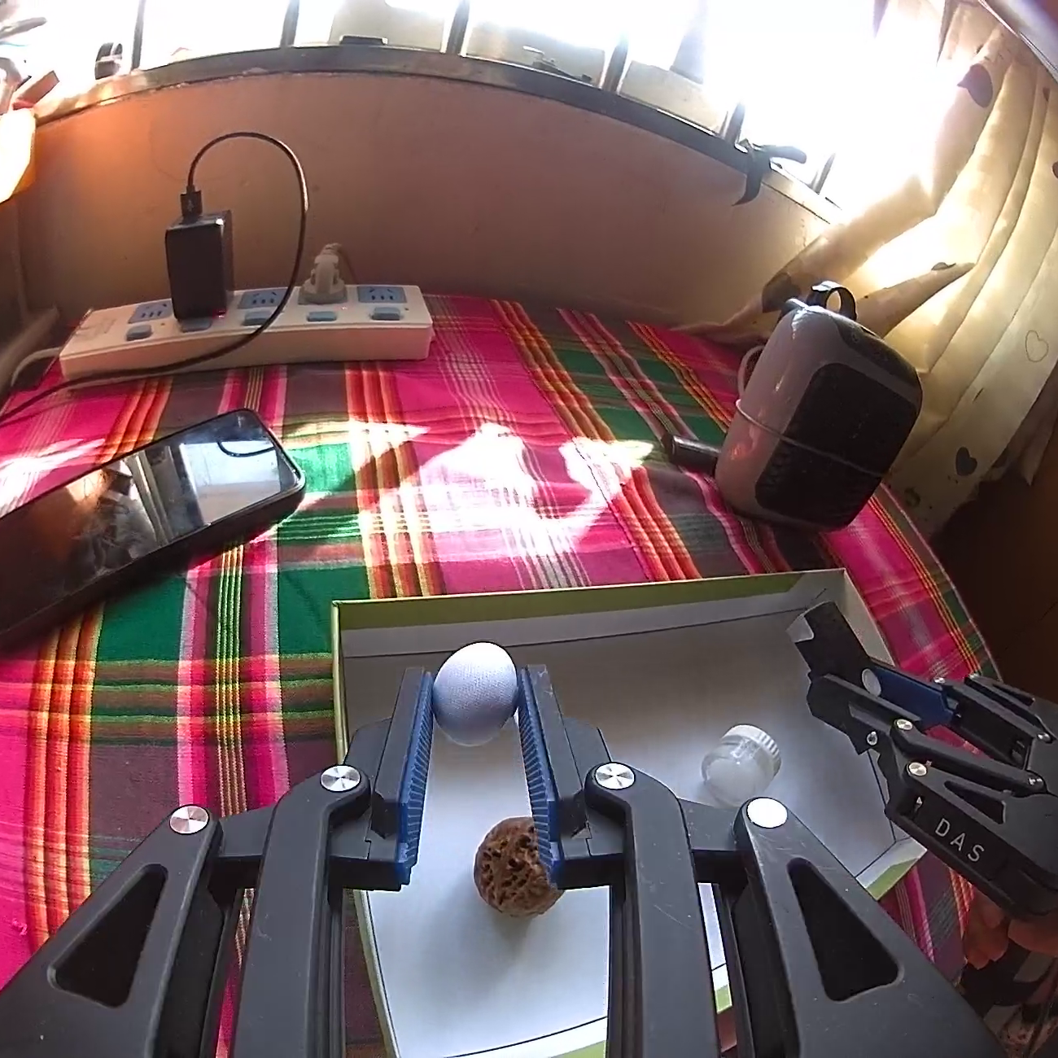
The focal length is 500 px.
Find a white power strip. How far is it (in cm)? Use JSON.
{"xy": [246, 329], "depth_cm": 26.2}
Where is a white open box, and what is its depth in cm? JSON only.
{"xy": [644, 627], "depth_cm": 19.6}
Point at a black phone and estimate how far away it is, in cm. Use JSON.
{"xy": [135, 512], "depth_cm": 18.0}
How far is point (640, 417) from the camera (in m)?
0.32
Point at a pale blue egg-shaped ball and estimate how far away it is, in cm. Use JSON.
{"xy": [474, 704], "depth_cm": 10.6}
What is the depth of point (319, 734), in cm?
15.4
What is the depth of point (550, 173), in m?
0.34
